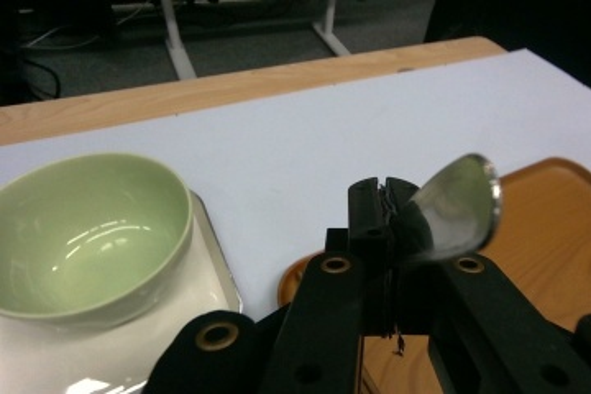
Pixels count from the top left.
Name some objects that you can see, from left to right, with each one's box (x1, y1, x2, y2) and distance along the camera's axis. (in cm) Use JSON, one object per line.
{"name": "green bowl", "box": [0, 153, 192, 327], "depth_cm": 26.2}
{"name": "white tray", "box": [0, 194, 241, 394], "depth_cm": 21.8}

